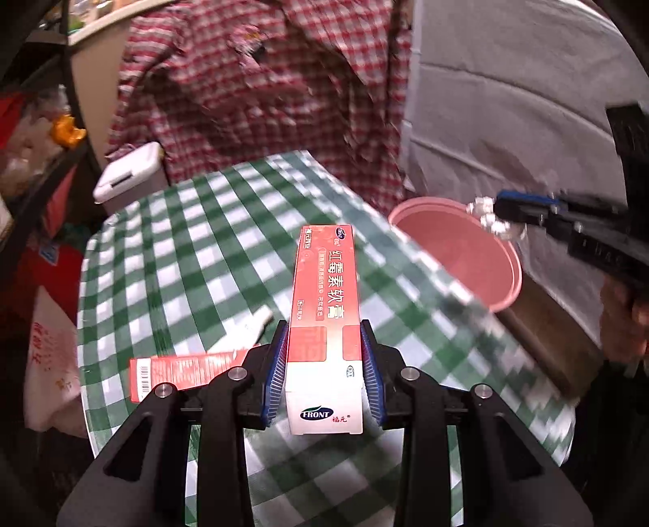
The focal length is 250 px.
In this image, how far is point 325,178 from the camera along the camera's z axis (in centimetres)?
41.5

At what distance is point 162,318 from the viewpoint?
231 millimetres

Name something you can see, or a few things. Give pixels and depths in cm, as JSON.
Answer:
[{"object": "red carton", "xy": [187, 371], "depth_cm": 15.2}, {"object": "checked tabletop", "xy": [195, 259], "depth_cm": 29.0}, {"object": "ointment box", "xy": [327, 320], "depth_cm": 11.5}]

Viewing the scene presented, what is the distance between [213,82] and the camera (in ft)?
1.654

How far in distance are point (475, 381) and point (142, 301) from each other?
378 millimetres

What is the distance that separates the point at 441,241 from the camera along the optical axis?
48.8 cm

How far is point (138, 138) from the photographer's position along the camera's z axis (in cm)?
51.0

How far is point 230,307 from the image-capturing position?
24.7 centimetres

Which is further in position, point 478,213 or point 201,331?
point 201,331

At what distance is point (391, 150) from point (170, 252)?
22.40 inches

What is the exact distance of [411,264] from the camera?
0.284 metres

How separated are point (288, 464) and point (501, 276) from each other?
1.415 feet

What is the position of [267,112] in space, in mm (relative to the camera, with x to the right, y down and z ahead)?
(-162, -422, 592)

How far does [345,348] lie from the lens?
0.105 meters

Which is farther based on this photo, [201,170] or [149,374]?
[201,170]

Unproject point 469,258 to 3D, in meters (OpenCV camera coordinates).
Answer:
(0.301, -0.013, 0.459)

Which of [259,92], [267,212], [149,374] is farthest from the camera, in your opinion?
[259,92]

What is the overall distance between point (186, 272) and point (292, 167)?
0.892ft
